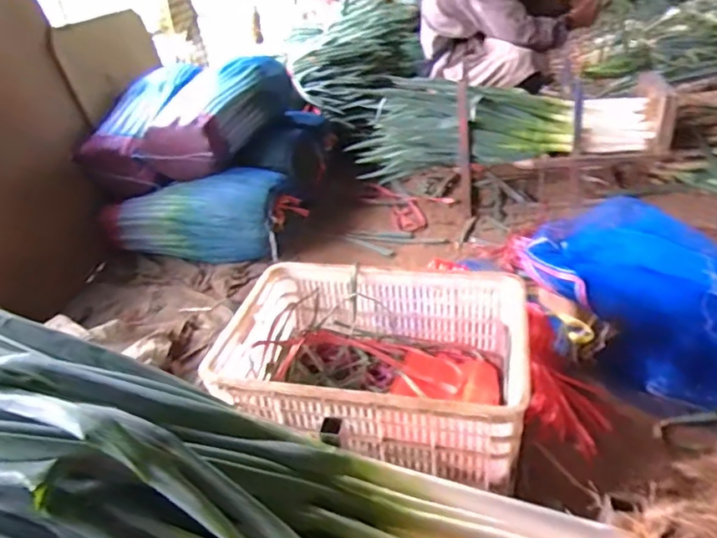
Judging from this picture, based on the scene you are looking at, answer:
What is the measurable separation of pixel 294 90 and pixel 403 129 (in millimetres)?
526

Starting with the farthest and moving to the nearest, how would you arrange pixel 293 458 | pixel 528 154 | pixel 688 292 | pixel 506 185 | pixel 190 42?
pixel 190 42 → pixel 506 185 → pixel 528 154 → pixel 688 292 → pixel 293 458

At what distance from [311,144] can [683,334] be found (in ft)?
4.158

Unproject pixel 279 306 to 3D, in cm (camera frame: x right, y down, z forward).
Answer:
(-16.5, 7.8, 111.4)

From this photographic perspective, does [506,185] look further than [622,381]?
Yes

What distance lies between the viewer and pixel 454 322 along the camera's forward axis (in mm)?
1082

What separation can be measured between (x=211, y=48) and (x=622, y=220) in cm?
218.3

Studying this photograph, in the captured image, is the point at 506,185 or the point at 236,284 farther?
the point at 506,185

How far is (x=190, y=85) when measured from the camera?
73.49 inches

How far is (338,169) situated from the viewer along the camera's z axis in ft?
6.674

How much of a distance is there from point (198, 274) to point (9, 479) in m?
1.248

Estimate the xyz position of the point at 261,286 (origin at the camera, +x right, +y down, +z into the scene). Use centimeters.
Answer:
(-19.2, 3.4, 106.0)

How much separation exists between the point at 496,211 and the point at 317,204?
0.632 metres

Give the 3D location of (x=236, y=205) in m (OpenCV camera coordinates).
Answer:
(-0.359, -0.189, 1.574)

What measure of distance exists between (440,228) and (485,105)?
16.07 inches

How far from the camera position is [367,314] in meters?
1.107

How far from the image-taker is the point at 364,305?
1095mm

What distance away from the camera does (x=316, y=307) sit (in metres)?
1.137

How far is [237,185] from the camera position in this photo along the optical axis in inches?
61.15

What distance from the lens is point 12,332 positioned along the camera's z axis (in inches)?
24.60

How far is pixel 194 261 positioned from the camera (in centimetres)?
168.3

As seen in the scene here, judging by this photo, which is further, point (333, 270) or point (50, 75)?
point (50, 75)

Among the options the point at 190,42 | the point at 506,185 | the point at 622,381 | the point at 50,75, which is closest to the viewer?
the point at 622,381
